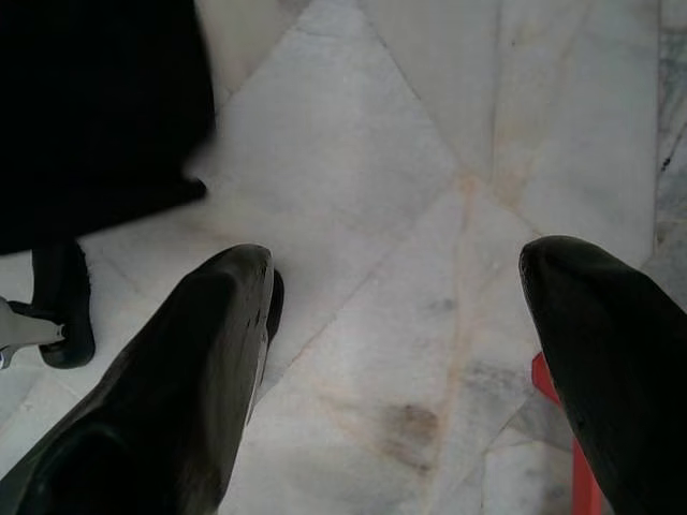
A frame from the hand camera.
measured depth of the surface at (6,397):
64.8 cm
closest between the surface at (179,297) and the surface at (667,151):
The surface at (179,297)
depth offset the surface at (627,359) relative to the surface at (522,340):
-58.7 cm
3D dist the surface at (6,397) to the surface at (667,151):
105.6 cm
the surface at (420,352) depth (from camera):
64.9 cm
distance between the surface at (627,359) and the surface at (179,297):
7.0 cm
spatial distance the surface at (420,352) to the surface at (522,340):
15.5 cm
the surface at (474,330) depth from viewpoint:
64.7 cm
